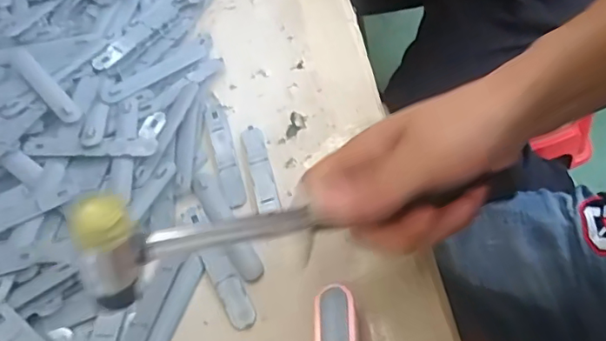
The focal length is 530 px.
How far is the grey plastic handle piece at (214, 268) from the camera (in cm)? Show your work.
Edge pixels: (190, 206), (248, 328)
Physical size ≈ 9.0 cm
Size in the image = √((248 - 190)² + (328 - 206)²) = 135 px
Depth = focal length · physical size / size in the image = 530 · 9.0 / 135 = 35.3 cm
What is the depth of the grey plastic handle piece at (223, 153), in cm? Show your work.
Edge pixels: (211, 98), (238, 207)
Physical size ≈ 8.7 cm
Size in the image = √((238 - 211)² + (207 - 98)²) = 112 px
Depth = focal length · physical size / size in the image = 530 · 8.7 / 112 = 41.2 cm
